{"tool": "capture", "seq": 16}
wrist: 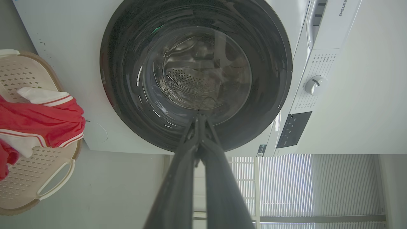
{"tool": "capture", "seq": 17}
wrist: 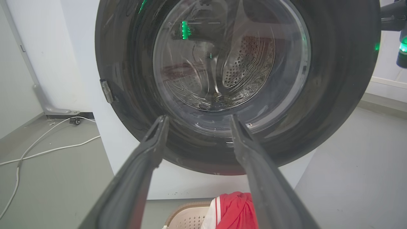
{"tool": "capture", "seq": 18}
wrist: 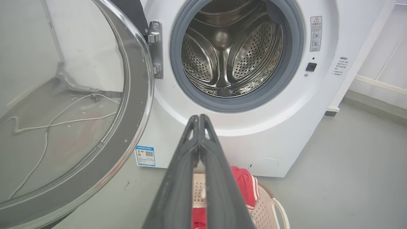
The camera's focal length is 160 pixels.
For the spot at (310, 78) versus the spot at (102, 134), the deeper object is the spot at (310, 78).
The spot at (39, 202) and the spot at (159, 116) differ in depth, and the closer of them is the spot at (39, 202).
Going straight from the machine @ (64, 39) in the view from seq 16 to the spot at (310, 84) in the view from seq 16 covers 681 millimetres.
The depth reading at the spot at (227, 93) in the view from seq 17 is 418 millimetres.
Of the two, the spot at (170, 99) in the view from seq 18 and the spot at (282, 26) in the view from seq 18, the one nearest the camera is the spot at (282, 26) in the view from seq 18.
